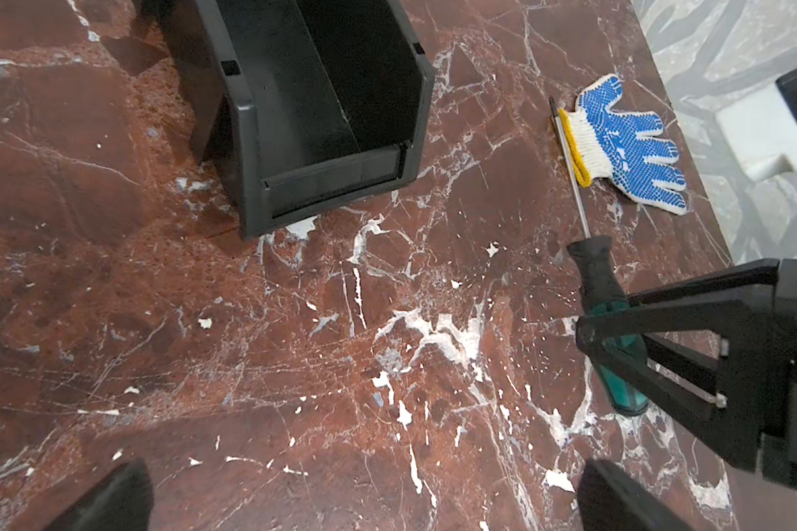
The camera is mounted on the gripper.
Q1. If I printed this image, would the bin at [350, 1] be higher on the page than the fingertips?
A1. Yes.

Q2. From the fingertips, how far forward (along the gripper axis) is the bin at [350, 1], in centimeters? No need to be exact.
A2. Roughly 25 cm.

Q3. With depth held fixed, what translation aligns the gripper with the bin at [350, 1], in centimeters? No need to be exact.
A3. 0 cm left, 9 cm up.

